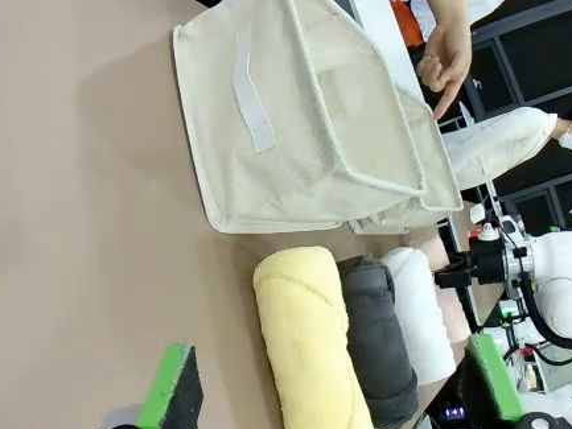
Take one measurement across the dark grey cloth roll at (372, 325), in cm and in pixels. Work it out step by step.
Physical size: about 21.0 cm
Endpoints: (355, 256), (399, 428)
Size in pixels = sqrt((399 - 355)^2 + (428 - 256)^2) = 178 px
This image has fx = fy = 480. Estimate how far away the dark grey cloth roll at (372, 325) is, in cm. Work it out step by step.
Depth = focal length * physical size / size in pixels = 480 * 21.0 / 178 = 56.6 cm
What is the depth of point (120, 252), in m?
0.32
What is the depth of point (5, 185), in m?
0.25
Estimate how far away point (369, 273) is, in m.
0.54
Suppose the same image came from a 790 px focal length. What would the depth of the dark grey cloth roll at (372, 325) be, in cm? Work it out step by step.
Depth = focal length * physical size / size in pixels = 790 * 21.0 / 178 = 93.2 cm
